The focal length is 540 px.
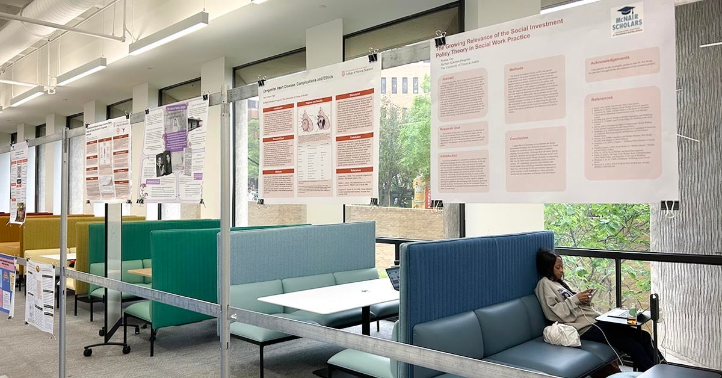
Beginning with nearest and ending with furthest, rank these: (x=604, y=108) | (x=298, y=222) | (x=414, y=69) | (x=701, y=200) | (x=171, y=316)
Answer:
(x=604, y=108), (x=701, y=200), (x=171, y=316), (x=414, y=69), (x=298, y=222)

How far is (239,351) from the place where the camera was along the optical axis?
4887 millimetres

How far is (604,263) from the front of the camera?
14.8ft

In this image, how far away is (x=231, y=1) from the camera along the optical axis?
625 cm

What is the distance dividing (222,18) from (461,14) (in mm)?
2831

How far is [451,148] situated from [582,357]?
2.39 meters

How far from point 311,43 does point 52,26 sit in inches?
125

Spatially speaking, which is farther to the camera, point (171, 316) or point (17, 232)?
point (17, 232)

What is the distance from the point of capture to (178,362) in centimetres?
458

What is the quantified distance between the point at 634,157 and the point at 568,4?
13.6ft

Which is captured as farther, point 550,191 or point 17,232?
point 17,232

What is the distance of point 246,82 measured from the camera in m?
8.50

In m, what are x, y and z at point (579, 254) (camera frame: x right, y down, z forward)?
(1.84, 0.55, 4.55)

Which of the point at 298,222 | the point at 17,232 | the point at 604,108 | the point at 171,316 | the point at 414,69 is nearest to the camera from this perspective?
the point at 604,108

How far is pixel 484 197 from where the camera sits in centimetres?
167

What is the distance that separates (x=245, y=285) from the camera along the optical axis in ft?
14.8

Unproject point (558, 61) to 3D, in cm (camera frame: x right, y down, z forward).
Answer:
(56, -36, 152)

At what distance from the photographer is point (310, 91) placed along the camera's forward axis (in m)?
2.12

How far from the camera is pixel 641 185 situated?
138cm

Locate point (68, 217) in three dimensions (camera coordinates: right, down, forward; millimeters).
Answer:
(-4262, 417, 7871)

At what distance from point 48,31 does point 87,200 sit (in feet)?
14.5

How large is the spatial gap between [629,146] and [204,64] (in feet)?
26.4

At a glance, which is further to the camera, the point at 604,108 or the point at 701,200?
the point at 701,200
